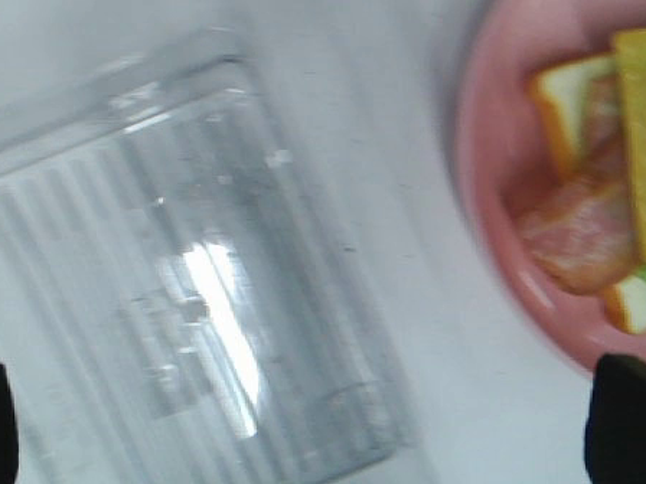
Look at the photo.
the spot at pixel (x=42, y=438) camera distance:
31 cm
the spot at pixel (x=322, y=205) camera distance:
30 cm
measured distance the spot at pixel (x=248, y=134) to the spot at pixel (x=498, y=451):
18 cm
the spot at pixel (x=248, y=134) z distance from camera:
29 cm
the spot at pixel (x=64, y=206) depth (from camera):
29 cm
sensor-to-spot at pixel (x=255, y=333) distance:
31 cm
